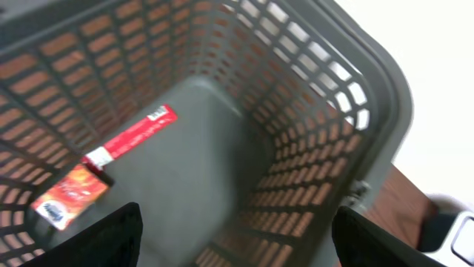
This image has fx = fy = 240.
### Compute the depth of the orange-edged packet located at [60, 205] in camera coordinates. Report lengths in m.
approximately 0.311 m

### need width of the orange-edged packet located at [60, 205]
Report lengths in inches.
approximately 2.0 in

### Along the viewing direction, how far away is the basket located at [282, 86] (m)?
approximately 0.362 m

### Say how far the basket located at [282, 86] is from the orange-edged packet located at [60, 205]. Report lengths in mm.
approximately 345 mm

